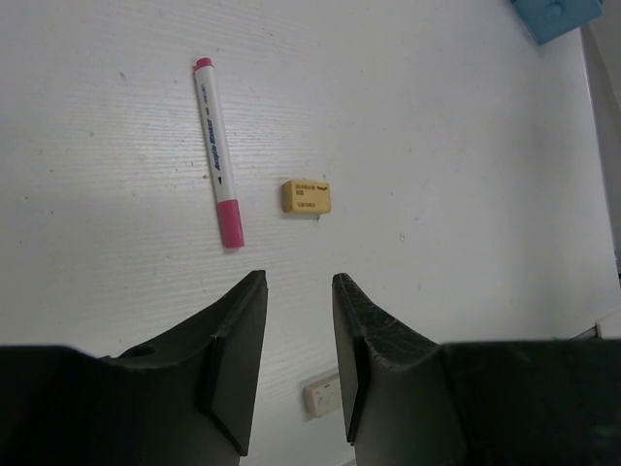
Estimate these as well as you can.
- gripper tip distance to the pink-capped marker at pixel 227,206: 107 millimetres
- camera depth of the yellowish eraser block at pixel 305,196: 265 millimetres
